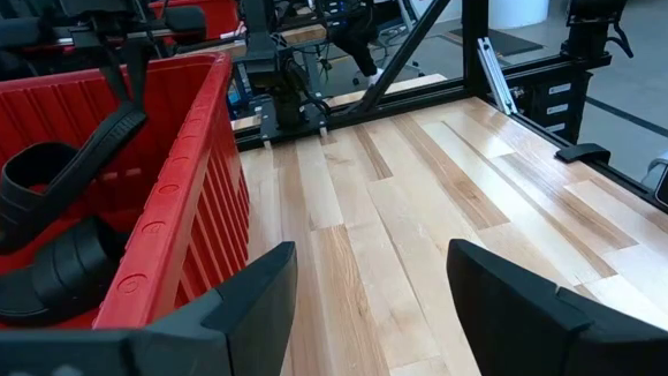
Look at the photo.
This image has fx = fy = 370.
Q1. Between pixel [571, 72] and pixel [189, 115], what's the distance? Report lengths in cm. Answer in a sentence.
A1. The estimated distance from pixel [189, 115] to pixel [571, 72] is 79.7 cm.

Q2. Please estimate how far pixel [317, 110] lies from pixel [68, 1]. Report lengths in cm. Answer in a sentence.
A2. The direct distance between pixel [317, 110] and pixel [68, 1] works out to 48.3 cm.

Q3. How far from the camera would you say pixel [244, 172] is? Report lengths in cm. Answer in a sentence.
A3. Measured from the camera, pixel [244, 172] is 67.4 cm away.

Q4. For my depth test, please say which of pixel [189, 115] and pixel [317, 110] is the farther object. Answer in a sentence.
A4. Between pixel [189, 115] and pixel [317, 110], the greater distance from the camera belongs to pixel [317, 110].

